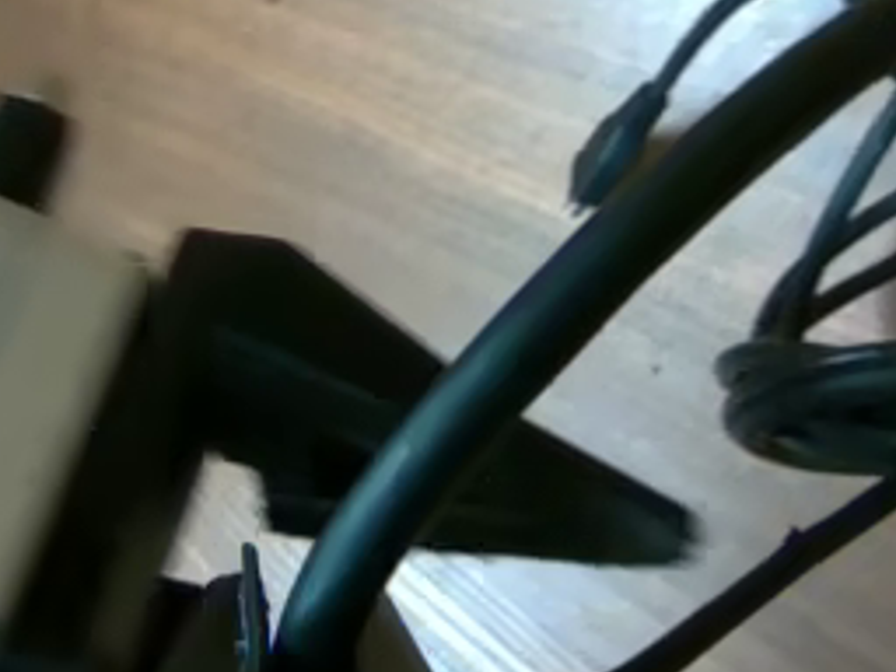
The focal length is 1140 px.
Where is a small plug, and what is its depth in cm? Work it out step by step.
Pixel: (614, 138)
Opposite edges: (571, 205), (659, 87)
Size in pixels = √((659 - 571)² + (205 - 87)²) = 147 px
Physical size ≈ 4.5 cm
Distance from the camera = focal length · physical size / size in pixels = 1140 · 4.5 / 147 = 34.9 cm
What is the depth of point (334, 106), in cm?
44.6
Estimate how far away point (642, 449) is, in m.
0.34
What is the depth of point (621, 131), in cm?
34.2
